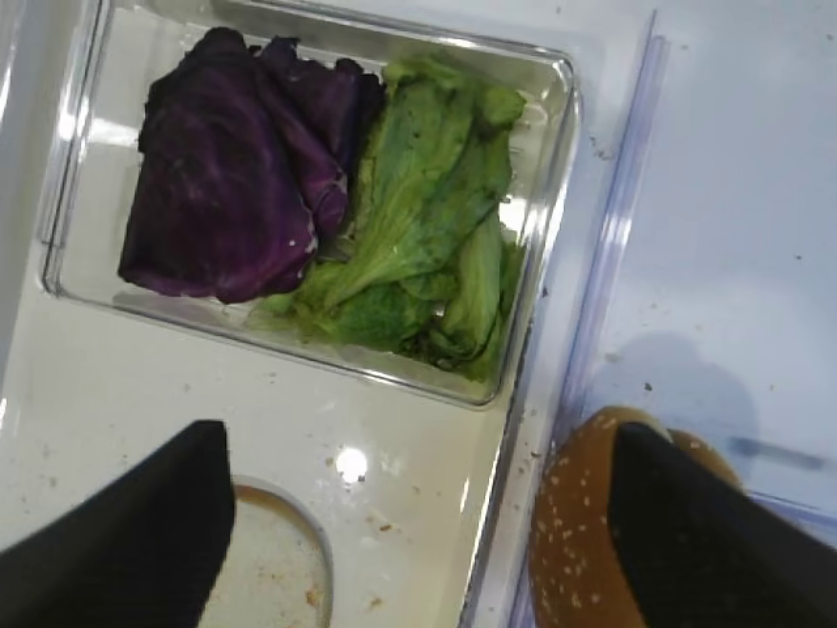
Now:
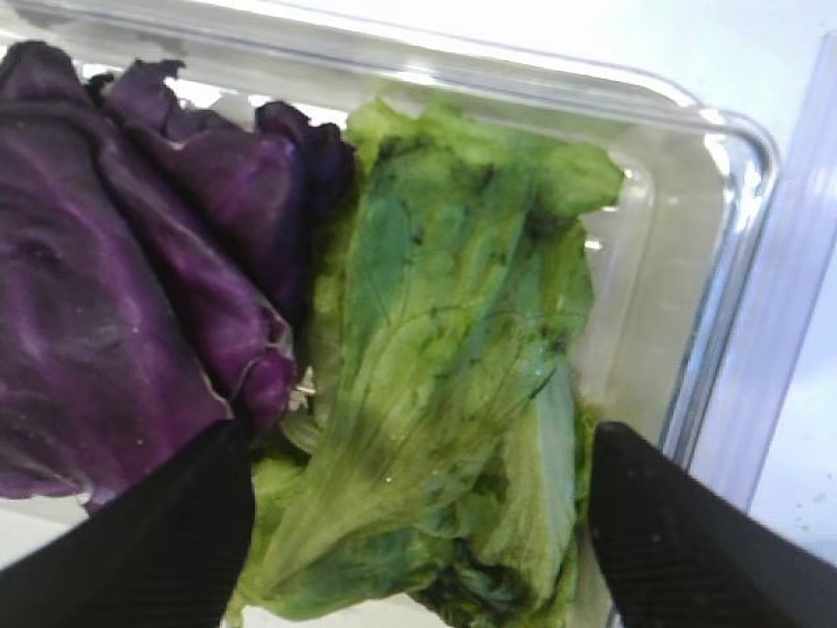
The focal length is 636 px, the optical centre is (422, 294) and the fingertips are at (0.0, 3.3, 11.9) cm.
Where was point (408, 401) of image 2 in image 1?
[407, 213]
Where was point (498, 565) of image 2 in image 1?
[455, 331]
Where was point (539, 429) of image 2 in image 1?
[481, 247]
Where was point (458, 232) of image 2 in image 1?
[438, 128]
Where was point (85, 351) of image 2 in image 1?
[241, 176]
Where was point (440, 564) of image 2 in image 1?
[421, 322]
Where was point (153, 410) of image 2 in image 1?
[272, 212]
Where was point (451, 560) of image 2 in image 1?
[428, 324]
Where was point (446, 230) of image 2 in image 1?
[432, 128]
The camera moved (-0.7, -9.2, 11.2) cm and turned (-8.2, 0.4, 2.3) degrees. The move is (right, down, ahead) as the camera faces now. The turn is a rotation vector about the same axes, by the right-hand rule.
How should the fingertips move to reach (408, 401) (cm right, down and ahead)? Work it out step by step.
Same point in image 1: (407, 213)
Lens distortion: small
Without the rotation = (407, 213) rotated by (8.2, -0.4, -2.3) degrees = (397, 119)
Parallax in y = 119 − 401 = -282 px
Pixels from centre = 119 − 294 = -175 px
Depth = (focal length × move down − pixels from centre × move ahead) / parallax = (636 × (-9.2) − (-175) × 11.2) / (-282) = (-5851.2 − (-1960)) / (-282) = -3891.2 / (-282) = 13.8 cm
Right of the camera = (x − centre x) × depth / focal length = (408 − 422) × 13.8 / 636 = -0.3 cm
Down from the camera = (y − centre y) × depth / focal length = (401 − 294) × 13.8 / 636 = 2.3 cm
Offset = (right, down, depth) − fingertips = (-0.3, 2.3, 13.8) − (0.0, 3.3, 11.9) = (-0.3, -1.0, 1.9) cm
Between the fingers? no
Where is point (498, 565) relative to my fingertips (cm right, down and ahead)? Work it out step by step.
Same point in image 1: (455, 331)
Lens distortion: small
Without the rotation = (455, 331) rotated by (8.2, -0.4, -2.3) degrees = (450, 239)
Parallax in y = 239 − 565 = -326 px
Pixels from centre = 239 − 294 = -55 px
Depth = (focal length × move down − pixels from centre × move ahead) / parallax = (636 × (-9.2) − (-55) × 11.2) / (-326) = (-5851.2 − (-616)) / (-326) = -5235.2 / (-326) = 16.1 cm
Right of the camera = (x − centre x) × depth / focal length = (498 − 422) × 16.1 / 636 = 1.9 cm
Down from the camera = (y − centre y) × depth / focal length = (565 − 294) × 16.1 / 636 = 6.9 cm
Offset = (right, down, depth) − fingertips = (1.9, 6.9, 16.1) − (0.0, 3.3, 11.9) = (1.9, 3.6, 4.2) cm
Between the fingers? no
